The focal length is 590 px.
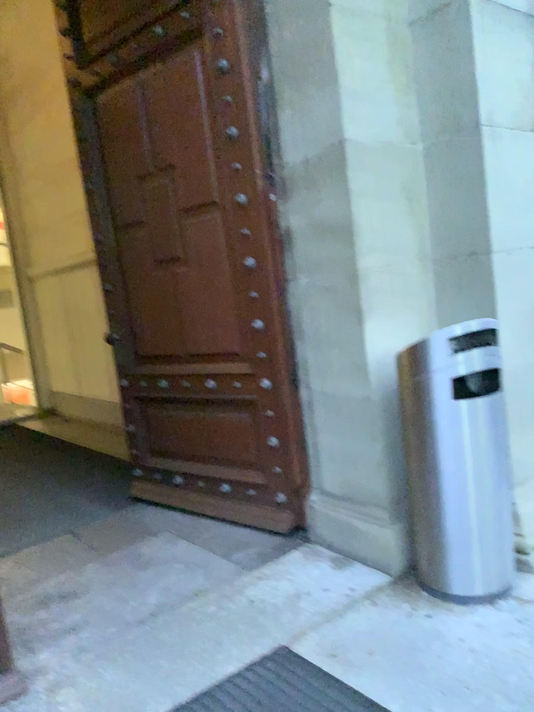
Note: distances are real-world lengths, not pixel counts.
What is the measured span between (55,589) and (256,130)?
7.57ft

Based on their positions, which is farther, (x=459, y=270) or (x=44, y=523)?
(x=44, y=523)

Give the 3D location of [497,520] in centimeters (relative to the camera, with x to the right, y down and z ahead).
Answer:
(86, 64, 219)

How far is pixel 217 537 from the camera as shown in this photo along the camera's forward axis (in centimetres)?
310

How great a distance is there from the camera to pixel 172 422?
3551 millimetres

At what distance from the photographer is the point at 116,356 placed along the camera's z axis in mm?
3832

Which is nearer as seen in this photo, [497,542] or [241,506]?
[497,542]

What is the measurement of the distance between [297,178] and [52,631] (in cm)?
212

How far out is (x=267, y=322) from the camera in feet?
9.54

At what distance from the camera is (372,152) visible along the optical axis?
2408 millimetres

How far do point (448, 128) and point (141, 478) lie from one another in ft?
8.77

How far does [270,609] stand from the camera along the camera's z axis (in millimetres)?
2283

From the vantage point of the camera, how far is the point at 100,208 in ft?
12.0

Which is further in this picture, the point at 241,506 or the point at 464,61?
the point at 241,506

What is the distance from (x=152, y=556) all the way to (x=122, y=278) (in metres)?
1.67

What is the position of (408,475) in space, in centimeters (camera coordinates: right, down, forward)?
(57, 51, 238)

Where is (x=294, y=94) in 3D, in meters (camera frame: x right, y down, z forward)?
(0.12, -1.09, 2.53)

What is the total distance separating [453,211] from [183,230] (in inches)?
55.9

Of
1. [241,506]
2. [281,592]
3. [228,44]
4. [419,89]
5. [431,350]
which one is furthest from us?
[241,506]

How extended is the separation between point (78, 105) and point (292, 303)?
2.07m

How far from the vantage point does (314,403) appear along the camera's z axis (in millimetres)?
2789

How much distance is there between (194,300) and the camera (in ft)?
10.6

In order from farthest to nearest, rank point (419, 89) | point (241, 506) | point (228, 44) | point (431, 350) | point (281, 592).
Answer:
point (241, 506) → point (228, 44) → point (419, 89) → point (281, 592) → point (431, 350)
